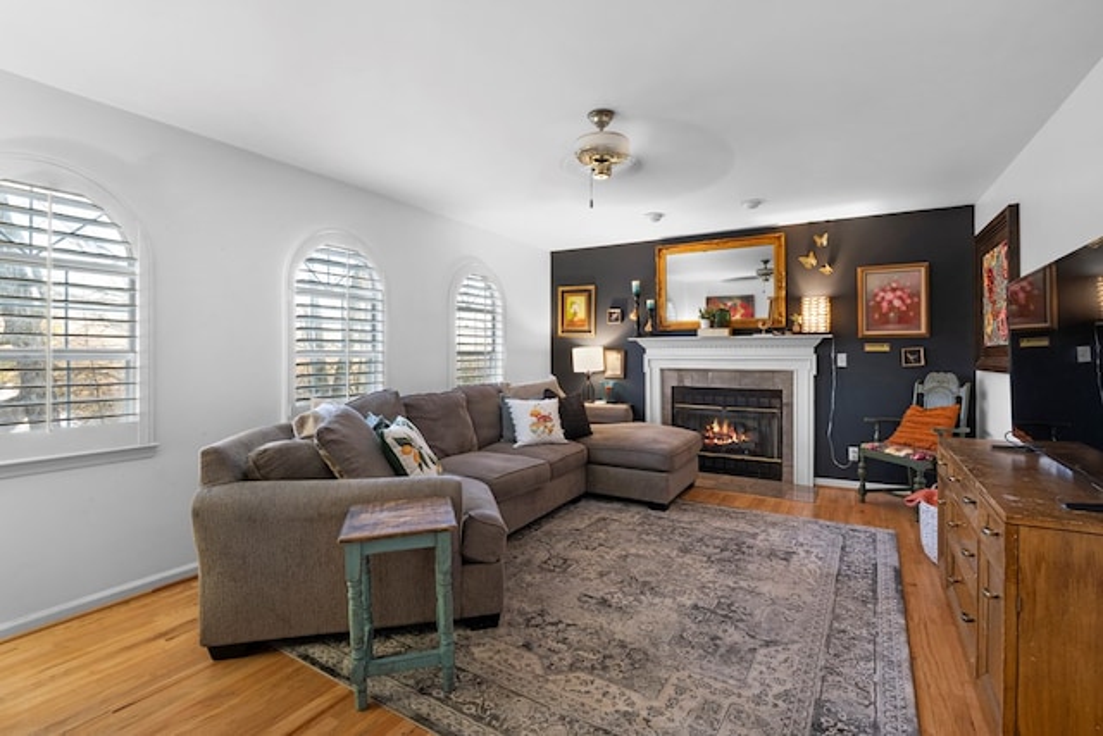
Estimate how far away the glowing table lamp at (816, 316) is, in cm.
467.2
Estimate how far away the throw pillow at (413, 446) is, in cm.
261.7
